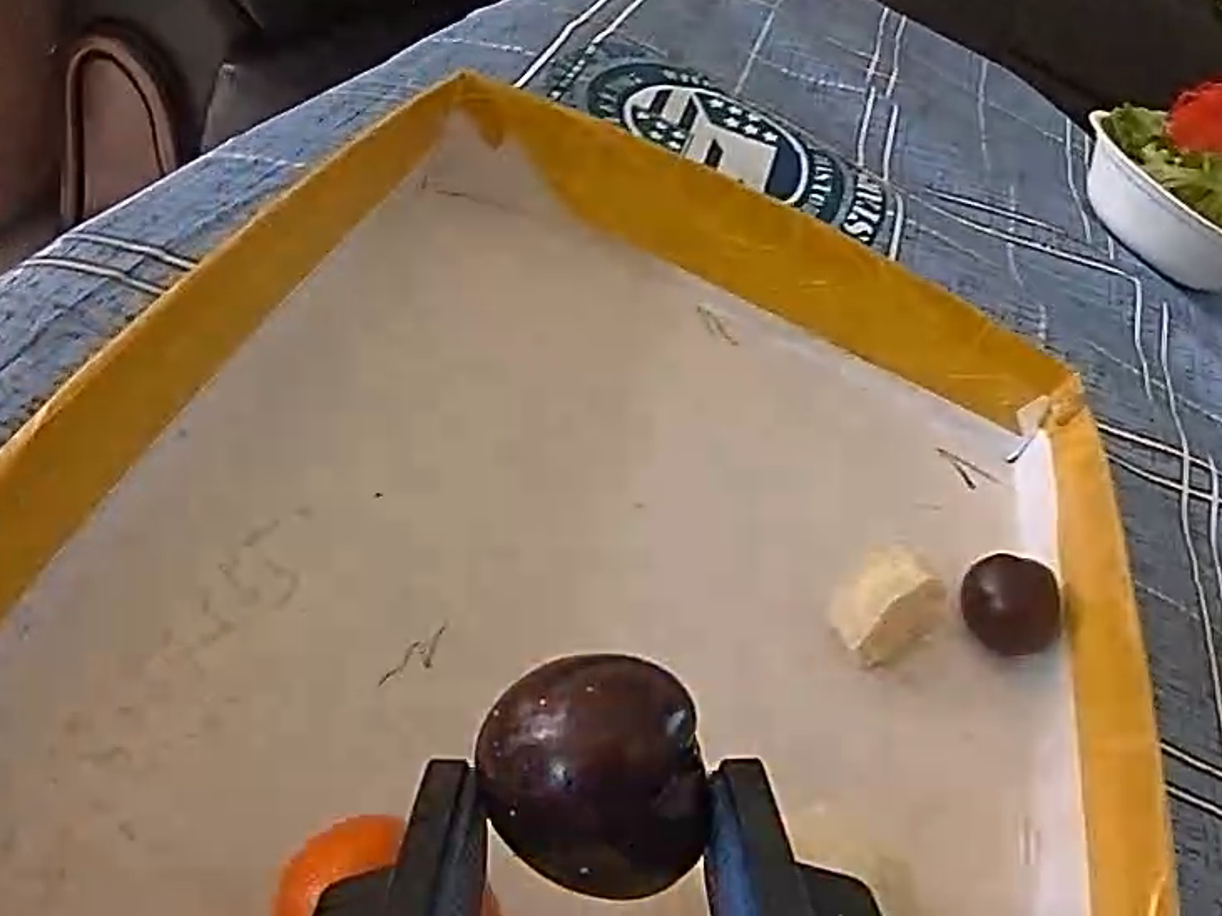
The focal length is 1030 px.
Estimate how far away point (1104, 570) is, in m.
0.25
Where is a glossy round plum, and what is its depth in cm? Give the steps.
Pixel: (590, 799)
Opposite edges: (479, 796), (703, 762)
Size in pixels = sqrt((703 - 479)**2 + (796 - 762)**2) = 227 px
Physical size ~ 2.5 cm
Distance = focal length * physical size / size in pixels = 1030 * 2.5 / 227 = 11.3 cm
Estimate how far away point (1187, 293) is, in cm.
54.2
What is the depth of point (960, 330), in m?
0.32
